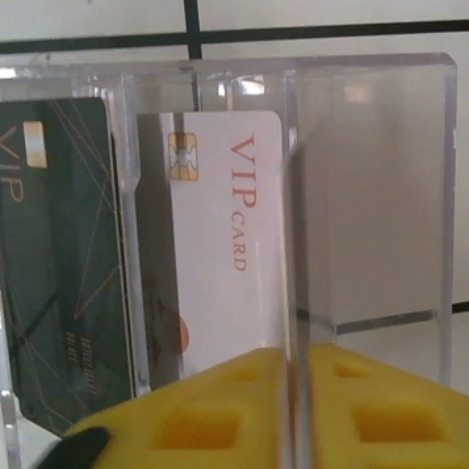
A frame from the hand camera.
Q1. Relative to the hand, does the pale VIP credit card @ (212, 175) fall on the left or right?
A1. Left.

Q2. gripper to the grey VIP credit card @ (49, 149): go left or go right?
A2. Left.

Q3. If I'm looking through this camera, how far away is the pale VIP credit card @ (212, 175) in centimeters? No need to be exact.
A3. Approx. 11 cm.

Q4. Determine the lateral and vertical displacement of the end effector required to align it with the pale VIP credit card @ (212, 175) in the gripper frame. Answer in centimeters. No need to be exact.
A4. Left 2 cm, then up 2 cm.

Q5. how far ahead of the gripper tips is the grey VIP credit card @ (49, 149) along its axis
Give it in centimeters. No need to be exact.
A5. Approx. 4 cm.

